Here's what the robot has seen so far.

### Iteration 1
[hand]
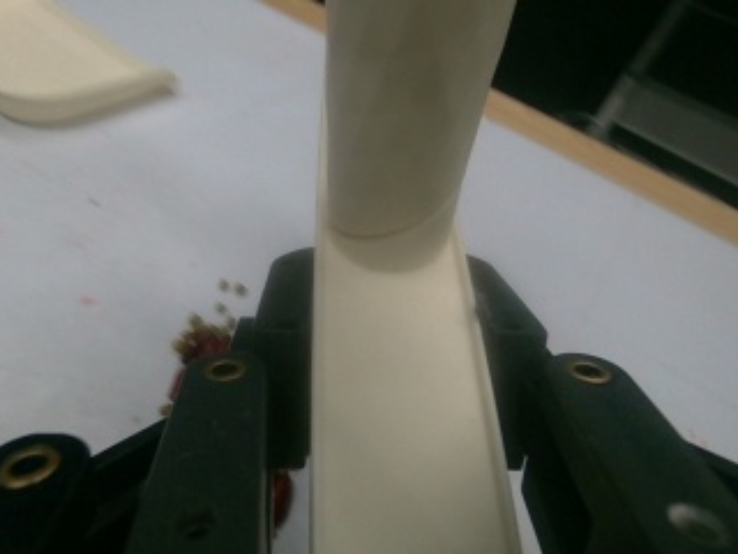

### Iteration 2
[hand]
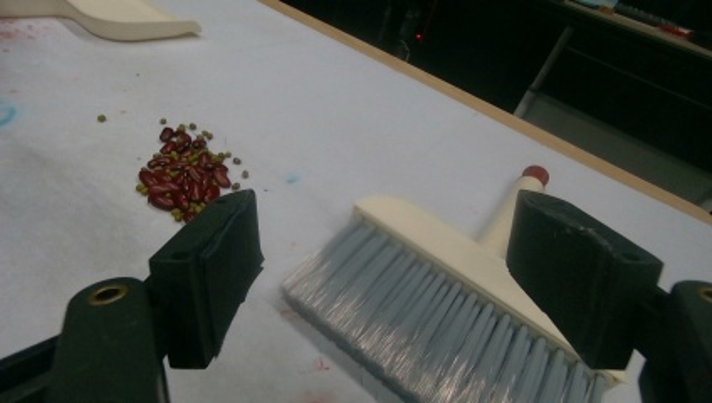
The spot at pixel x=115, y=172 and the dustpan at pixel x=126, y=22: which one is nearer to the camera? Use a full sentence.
From the camera's viewpoint, the closer of the spot at pixel x=115, y=172 and the dustpan at pixel x=126, y=22 is the spot at pixel x=115, y=172.
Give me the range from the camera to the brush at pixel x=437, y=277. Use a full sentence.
The image puts the brush at pixel x=437, y=277 at a depth of 21.9 centimetres.
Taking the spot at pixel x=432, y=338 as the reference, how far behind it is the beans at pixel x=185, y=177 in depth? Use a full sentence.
Relative to the camera, the beans at pixel x=185, y=177 are deeper than the spot at pixel x=432, y=338 by 3.9 centimetres.
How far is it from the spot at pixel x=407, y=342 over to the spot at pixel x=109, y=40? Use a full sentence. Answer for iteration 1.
The segment joining the spot at pixel x=407, y=342 and the spot at pixel x=109, y=40 has a length of 37.3 centimetres.
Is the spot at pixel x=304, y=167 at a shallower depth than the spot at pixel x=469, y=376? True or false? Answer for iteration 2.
False
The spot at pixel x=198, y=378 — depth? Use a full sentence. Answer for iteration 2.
Relative to the camera, the spot at pixel x=198, y=378 sits at a depth of 15.0 centimetres.
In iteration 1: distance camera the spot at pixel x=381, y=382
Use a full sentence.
Along the camera's viewing axis, the spot at pixel x=381, y=382 is 7.8 centimetres out.
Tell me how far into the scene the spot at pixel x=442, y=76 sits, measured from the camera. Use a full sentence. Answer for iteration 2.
The estimated depth of the spot at pixel x=442, y=76 from the camera is 188.4 centimetres.
